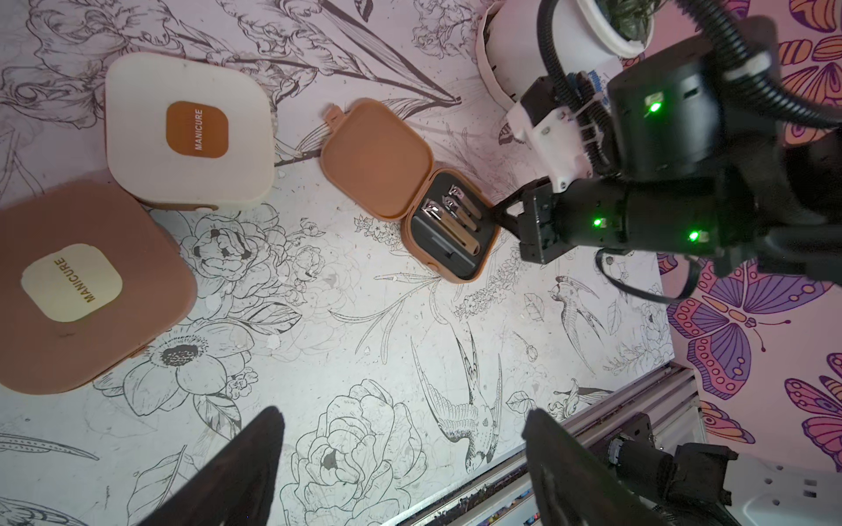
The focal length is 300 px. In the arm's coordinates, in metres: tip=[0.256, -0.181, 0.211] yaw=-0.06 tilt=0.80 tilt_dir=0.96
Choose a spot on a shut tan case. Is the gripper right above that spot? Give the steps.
Shut tan case: pixel (91, 218)
Where the gripper would land: (302, 356)
Offset right in the image ≈ -0.145 m
Offset up in the image ≈ 0.093 m
Image right, in the arm's axes = (cos(yaw), sin(yaw)) = (cos(-0.06), sin(-0.06)) = (0.998, -0.060)
Image up, in the arm's axes = (-sin(yaw), cos(yaw)) = (0.060, 0.998)
Move = offset right × image right + offset up × image up = -0.145 × (0.998, -0.060) + 0.093 × (0.060, 0.998) = (-0.139, 0.102) m
New position = tip + move = (0.256, -0.181) + (-0.139, 0.102) = (0.117, -0.079) m
Distance to move = √((-0.139)² + 0.102²) = 0.172 m
Lined up (within 0.02 m)? 0.172 ≥ 0.02, so no
